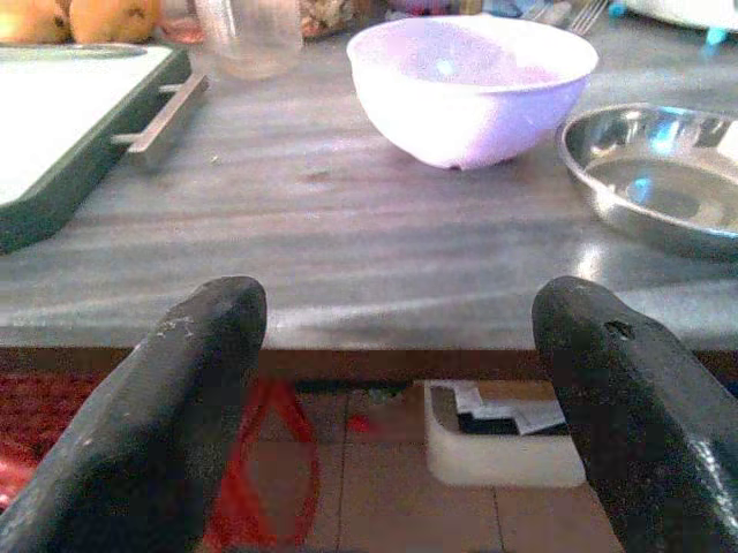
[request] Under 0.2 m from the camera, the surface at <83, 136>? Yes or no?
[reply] No
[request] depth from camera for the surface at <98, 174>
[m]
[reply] Looks like 0.243 m.
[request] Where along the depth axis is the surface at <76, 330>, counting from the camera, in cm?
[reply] It's roughly 18.2 cm from the lens.
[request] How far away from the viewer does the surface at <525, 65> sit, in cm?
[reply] Roughly 29.1 cm.
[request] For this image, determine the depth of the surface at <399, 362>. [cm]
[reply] 17.8 cm or so.
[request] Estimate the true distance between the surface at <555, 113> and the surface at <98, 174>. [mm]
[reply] Around 232 mm, point to point.
